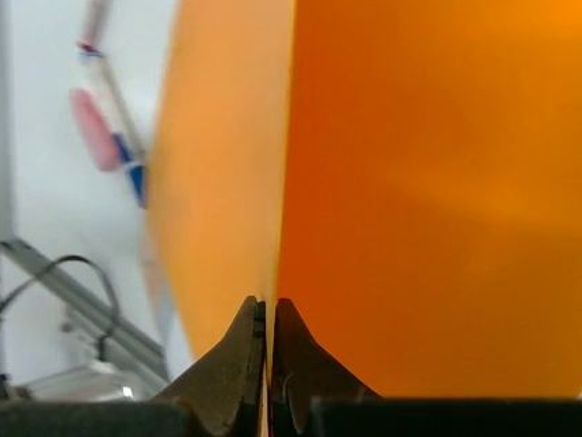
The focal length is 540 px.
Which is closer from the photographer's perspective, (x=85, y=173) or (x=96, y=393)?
(x=96, y=393)

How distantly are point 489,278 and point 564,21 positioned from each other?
10.3 cm

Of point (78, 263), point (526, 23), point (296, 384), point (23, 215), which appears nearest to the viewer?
point (296, 384)

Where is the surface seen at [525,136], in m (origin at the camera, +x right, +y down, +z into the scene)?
(0.092, -0.032, 0.214)

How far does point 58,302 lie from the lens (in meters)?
0.538

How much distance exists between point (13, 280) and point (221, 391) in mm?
641

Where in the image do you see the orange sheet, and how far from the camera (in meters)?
(458, 139), 0.230 meters

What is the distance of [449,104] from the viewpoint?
232 mm

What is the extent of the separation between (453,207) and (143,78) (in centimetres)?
26.3

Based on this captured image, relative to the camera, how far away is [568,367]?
0.208m

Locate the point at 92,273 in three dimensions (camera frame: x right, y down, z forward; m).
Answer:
(-0.185, 0.051, 0.495)

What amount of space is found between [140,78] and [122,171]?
7.7 cm

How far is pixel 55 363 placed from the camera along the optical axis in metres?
0.566

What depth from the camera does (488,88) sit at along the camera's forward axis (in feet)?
0.727

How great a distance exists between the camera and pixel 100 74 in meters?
0.428

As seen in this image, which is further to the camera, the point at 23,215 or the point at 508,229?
the point at 23,215

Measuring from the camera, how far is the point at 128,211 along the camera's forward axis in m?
0.434

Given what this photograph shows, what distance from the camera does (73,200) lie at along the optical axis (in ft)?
1.658
